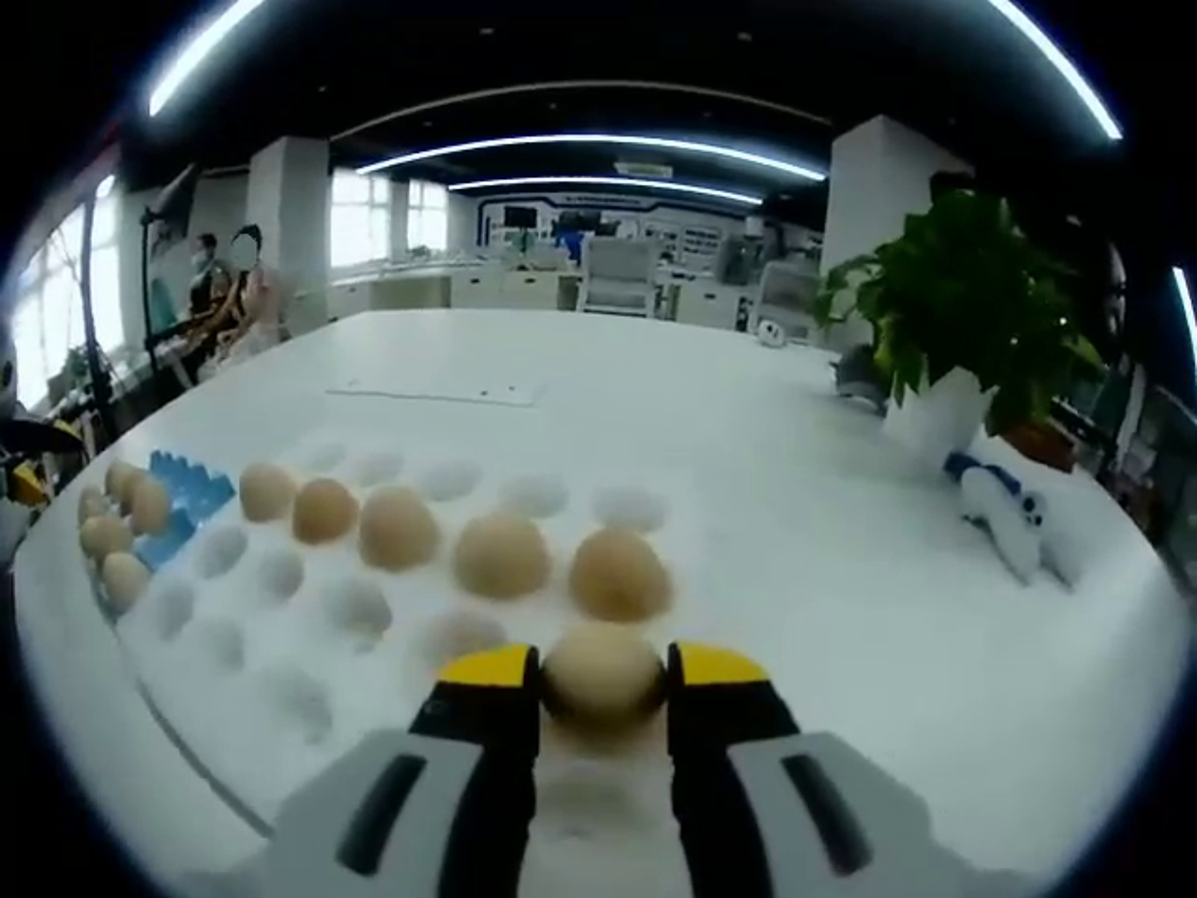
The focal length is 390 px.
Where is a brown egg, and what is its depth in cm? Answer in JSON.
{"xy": [618, 575], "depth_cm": 14.4}
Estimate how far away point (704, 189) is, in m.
5.18
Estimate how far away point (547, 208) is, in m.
5.69
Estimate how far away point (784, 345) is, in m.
0.84
